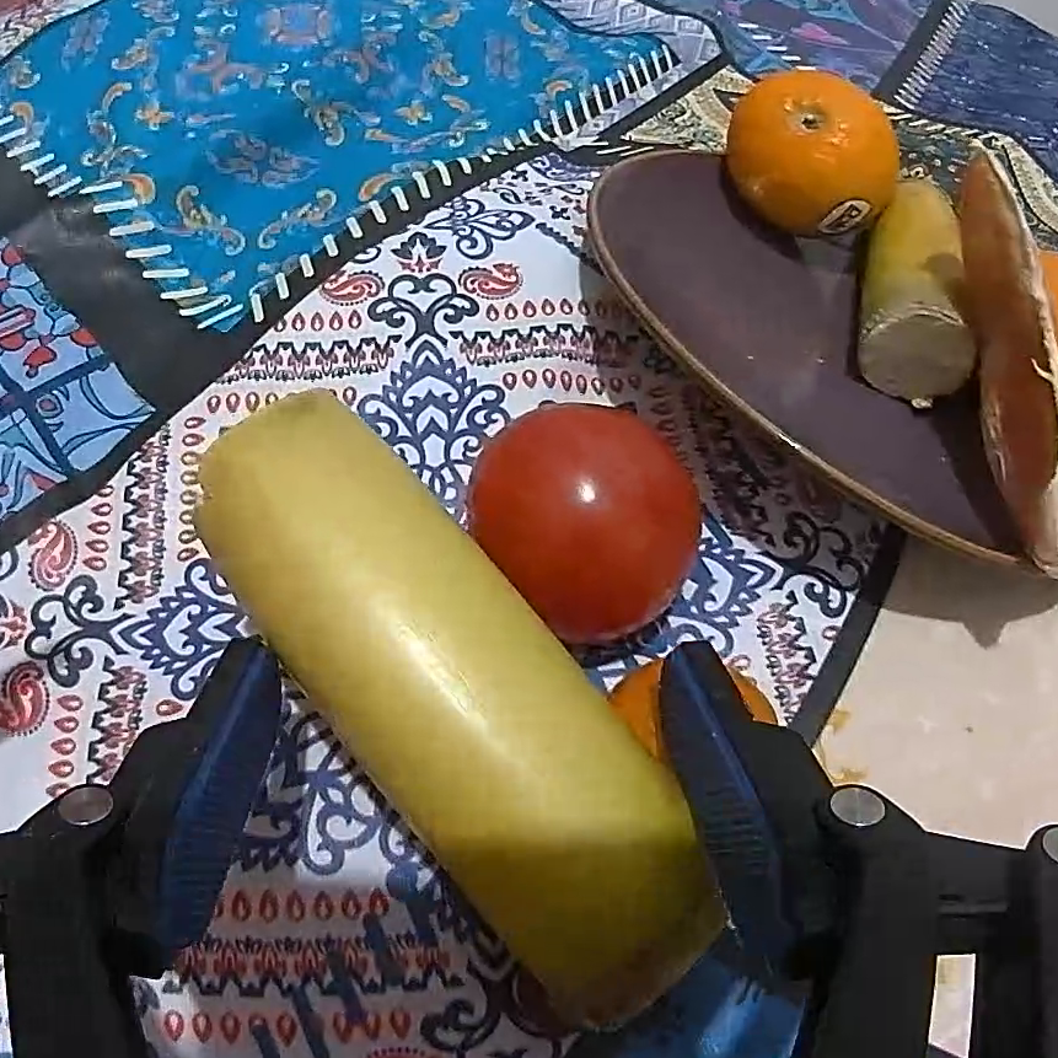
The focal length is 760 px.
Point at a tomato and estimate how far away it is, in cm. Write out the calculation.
Location: (579, 504)
Edges: (512, 423), (667, 606)
Size in the image = sqrt((667 - 512)**2 + (606 - 423)**2) = 240 px
Actual size ~ 4.6 cm
Depth = focal length * actual size / size in the image = 760 * 4.6 / 240 = 14.6 cm
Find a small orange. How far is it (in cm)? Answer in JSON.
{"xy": [640, 703], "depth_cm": 11.7}
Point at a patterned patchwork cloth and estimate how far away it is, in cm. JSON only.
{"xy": [243, 171], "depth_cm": 24.1}
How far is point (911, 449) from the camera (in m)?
0.179
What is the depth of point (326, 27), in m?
0.278
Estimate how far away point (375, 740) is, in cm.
10.3
